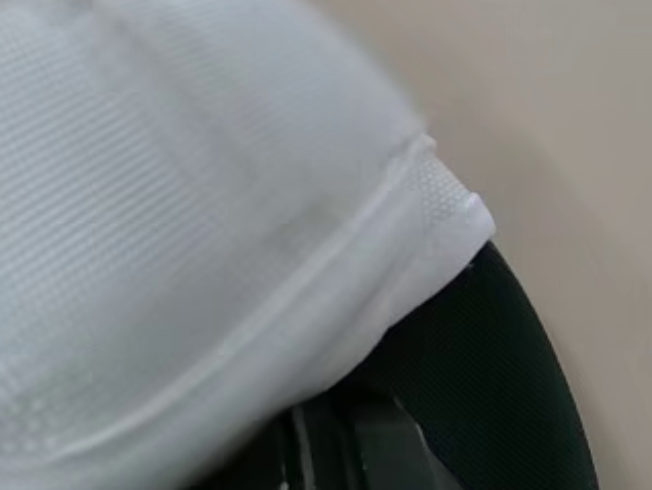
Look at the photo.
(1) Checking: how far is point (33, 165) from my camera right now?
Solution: 60 millimeters.
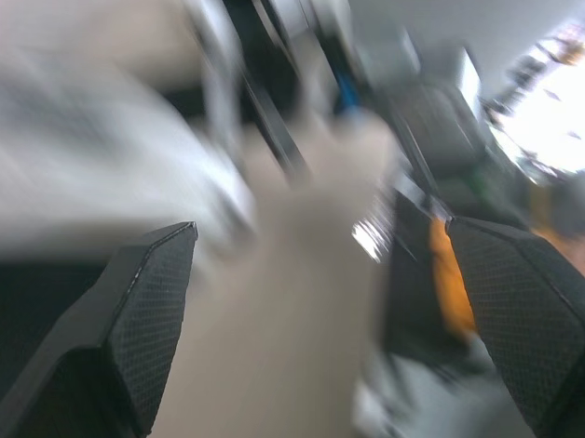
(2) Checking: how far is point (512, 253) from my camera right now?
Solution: 73 millimeters.
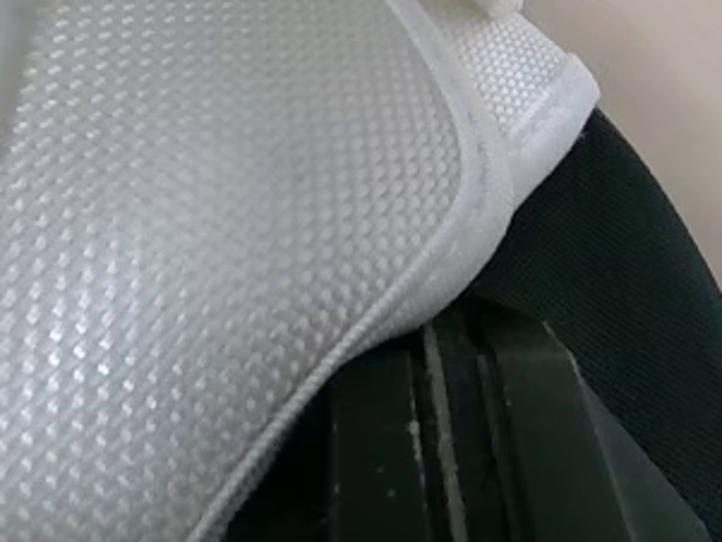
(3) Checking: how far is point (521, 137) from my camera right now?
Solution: 90 millimeters.
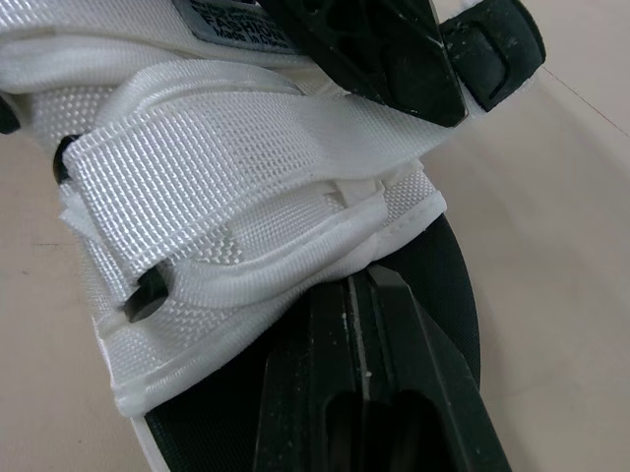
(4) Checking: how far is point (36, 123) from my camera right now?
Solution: 72 millimeters.
